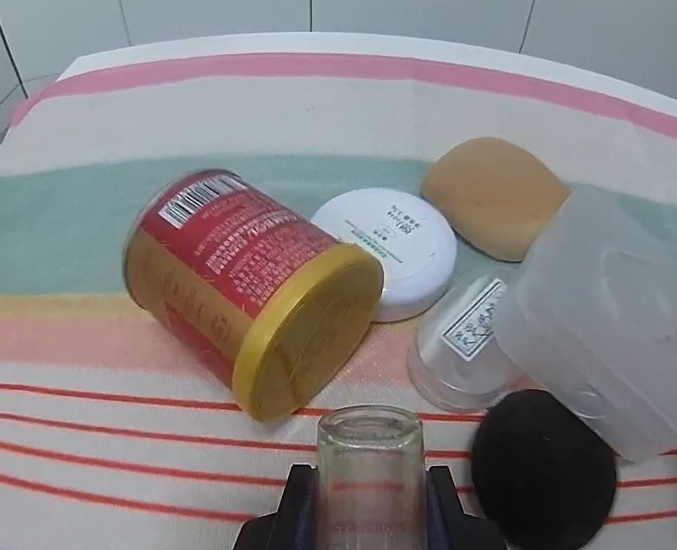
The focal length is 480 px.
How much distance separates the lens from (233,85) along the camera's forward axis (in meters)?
0.27

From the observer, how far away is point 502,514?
0.392 feet

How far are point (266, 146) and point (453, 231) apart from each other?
10.2cm

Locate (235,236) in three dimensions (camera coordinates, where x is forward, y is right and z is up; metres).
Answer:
(0.124, -0.027, 0.011)

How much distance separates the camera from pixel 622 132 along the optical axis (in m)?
0.26

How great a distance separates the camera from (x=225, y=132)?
0.24 meters

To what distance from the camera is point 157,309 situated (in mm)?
132

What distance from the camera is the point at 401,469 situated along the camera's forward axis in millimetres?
106

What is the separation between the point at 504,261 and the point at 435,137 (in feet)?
0.28

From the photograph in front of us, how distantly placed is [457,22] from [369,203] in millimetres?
953

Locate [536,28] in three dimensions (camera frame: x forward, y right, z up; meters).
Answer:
(0.889, 0.420, 0.572)

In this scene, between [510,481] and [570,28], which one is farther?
[570,28]

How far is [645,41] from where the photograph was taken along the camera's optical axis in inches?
32.36

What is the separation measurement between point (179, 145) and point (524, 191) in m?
0.17

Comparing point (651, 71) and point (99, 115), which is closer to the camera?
point (99, 115)

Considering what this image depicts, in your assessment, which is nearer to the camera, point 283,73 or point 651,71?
point 283,73

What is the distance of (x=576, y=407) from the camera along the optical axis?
0.12 metres
